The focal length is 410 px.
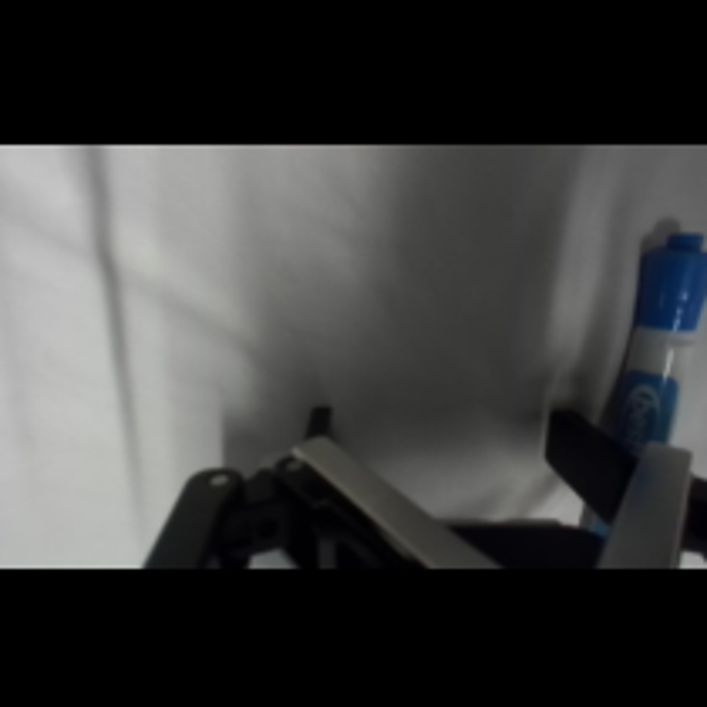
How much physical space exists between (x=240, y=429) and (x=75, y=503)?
0.07m

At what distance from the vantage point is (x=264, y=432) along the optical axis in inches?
5.74

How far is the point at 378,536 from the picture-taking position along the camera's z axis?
81 mm

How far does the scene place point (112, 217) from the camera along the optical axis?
5.13 inches

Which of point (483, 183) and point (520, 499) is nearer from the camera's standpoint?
point (483, 183)

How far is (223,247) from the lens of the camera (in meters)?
0.13

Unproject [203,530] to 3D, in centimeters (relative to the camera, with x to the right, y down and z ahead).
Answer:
(-3.0, 3.6, 8.2)

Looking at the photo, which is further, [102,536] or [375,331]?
[102,536]

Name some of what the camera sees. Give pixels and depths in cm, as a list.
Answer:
- blue pen (661,351): 12.5 cm

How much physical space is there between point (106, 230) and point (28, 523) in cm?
11.6

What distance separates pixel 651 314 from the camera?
12.5cm

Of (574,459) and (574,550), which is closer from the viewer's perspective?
(574,550)

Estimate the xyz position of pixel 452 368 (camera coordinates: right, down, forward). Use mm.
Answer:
(34, 5, 139)

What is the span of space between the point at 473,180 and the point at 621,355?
7.7 centimetres

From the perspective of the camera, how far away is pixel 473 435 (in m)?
0.14

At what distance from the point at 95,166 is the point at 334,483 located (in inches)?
4.69

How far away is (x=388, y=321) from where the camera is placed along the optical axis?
5.34 inches

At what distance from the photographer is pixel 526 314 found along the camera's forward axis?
13.4 cm
